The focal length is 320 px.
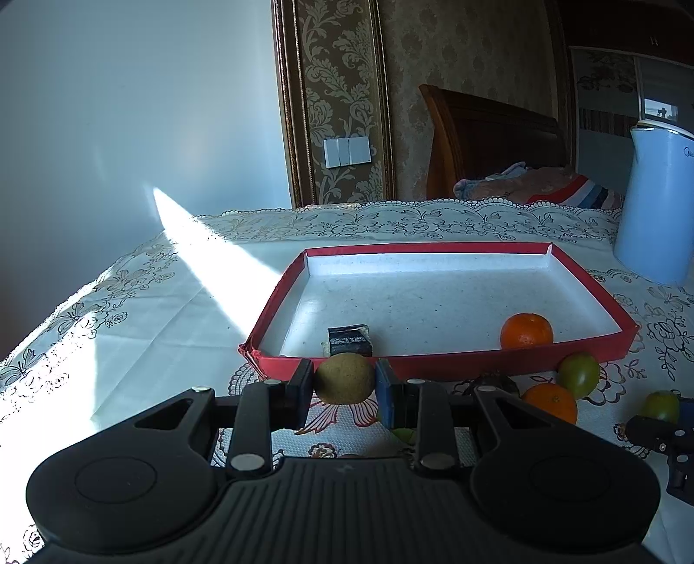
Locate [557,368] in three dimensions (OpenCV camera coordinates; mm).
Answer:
(166, 62, 206)

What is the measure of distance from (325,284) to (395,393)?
0.263 metres

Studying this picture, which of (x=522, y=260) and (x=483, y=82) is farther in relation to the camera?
(x=483, y=82)

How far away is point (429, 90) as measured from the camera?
1077 millimetres

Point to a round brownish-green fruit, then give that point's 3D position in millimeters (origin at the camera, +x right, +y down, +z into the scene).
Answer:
(345,378), at (1, 39, 138)

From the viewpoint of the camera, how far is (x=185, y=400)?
87mm

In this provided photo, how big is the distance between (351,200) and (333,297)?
0.752 m

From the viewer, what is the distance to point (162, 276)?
43.2 cm

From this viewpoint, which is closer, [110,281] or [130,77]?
[110,281]

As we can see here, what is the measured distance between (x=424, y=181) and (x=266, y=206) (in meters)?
0.696

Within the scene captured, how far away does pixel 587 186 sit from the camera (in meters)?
1.414

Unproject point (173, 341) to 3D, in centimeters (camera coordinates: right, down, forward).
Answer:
(-16.6, 5.1, 28.5)

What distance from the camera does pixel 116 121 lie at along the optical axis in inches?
23.52

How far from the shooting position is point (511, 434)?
6.5 centimetres

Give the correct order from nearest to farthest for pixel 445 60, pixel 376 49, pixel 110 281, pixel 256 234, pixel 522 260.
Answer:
pixel 522 260 < pixel 110 281 < pixel 256 234 < pixel 376 49 < pixel 445 60

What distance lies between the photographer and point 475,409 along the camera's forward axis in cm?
8.8

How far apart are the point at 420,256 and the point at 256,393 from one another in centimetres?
30.5

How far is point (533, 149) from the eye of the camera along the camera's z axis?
1.608 metres

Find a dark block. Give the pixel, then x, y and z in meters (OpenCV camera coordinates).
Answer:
(349, 342), at (0.005, 0.036, 0.221)

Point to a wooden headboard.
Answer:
[490, 139]
